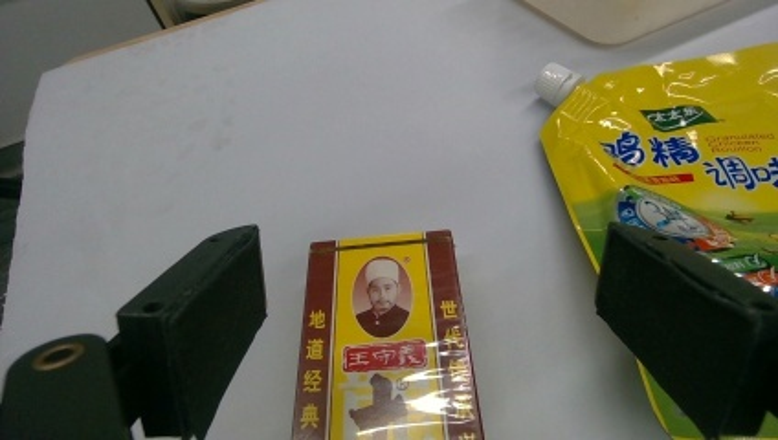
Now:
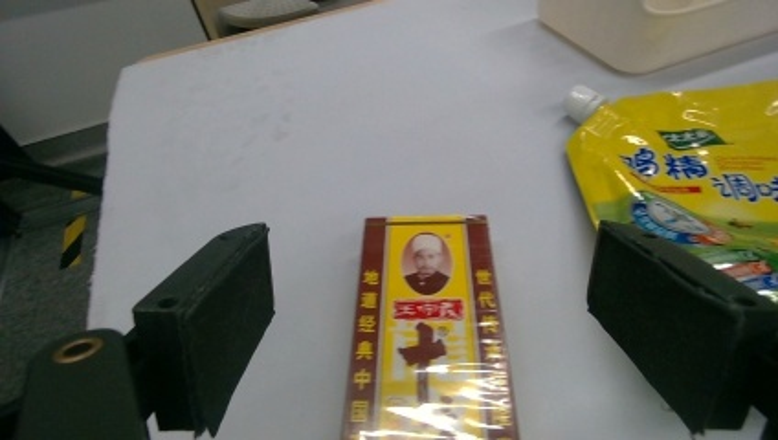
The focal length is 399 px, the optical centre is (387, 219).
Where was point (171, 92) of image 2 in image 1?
[98, 99]
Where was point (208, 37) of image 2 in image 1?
[161, 25]
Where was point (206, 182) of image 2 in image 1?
[136, 205]
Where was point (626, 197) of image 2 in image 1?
[611, 194]
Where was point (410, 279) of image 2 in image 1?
[363, 318]
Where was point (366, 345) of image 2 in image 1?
[311, 409]
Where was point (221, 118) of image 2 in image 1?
[154, 126]
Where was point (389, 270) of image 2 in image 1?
[339, 308]
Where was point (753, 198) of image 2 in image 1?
[750, 185]
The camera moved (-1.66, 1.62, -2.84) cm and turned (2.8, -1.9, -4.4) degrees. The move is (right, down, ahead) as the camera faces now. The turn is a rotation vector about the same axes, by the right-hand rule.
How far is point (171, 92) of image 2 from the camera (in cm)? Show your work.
Same point in image 1: (98, 99)
Lens distortion: small
Corrected for the turn = (98, 99) rotated by (-2.8, 1.9, 4.4) degrees = (130, 102)
Parallax in x = 130 - 171 = -41 px
Pixels from centre = 130 - 387 = -257 px
Depth = (focal length * move right - pixels from centre * move ahead) / parallax = (399 * (-1.66) - (-257) * (-2.84)) / (-41) = (-662.34 - 729.88) / (-41) = -1392.22 / (-41) = 34.0 cm
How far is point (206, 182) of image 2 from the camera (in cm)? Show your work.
Same point in image 1: (136, 205)
Lens distortion: small
Corrected for the turn = (136, 205) rotated by (-2.8, 1.9, 4.4) degrees = (156, 206)
Parallax in x = 156 - 206 = -50 px
Pixels from centre = 156 - 387 = -231 px
Depth = (focal length * move right - pixels from centre * move ahead) / parallax = (399 * (-1.66) - (-231) * (-2.84)) / (-50) = (-662.34 - 656.04) / (-50) = -1318.38 / (-50) = 26.4 cm
